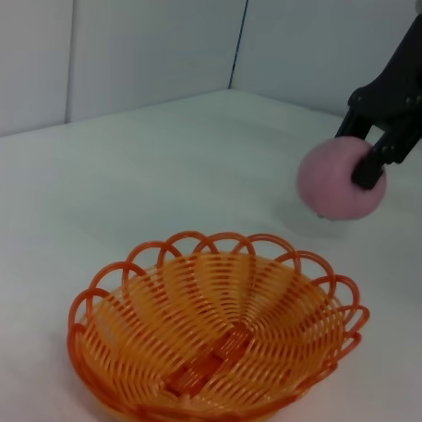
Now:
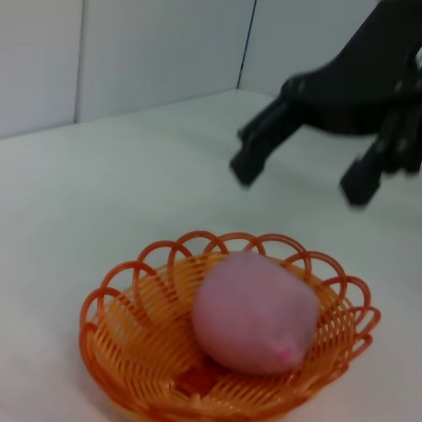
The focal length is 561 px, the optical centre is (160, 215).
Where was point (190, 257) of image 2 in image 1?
[180, 257]
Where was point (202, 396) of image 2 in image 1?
[192, 396]
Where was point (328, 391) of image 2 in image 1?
[317, 389]
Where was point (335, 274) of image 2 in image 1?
[324, 273]
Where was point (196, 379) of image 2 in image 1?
[186, 378]
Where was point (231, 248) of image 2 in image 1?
[220, 248]
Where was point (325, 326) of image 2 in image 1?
[314, 325]
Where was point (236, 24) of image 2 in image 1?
[228, 24]
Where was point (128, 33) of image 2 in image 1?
[119, 33]
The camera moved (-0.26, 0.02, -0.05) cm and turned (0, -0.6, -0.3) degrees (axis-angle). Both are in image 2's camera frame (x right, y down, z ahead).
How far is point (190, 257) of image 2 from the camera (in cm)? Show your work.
Same point in image 1: (180, 257)
Lens distortion: small
Corrected for the turn = (180, 257) rotated by (0, 0.6, 0.3) degrees = (186, 257)
Disparity in x = 186 - 190 = -4 px, too small to triangulate
Depth: about 32.9 cm
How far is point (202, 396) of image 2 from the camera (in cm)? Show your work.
Same point in image 1: (192, 396)
Lens distortion: small
Corrected for the turn = (192, 396) rotated by (0, 0.6, 0.3) degrees = (197, 396)
Disparity in x = 197 - 202 = -5 px, too small to triangulate
Depth: about 27.4 cm
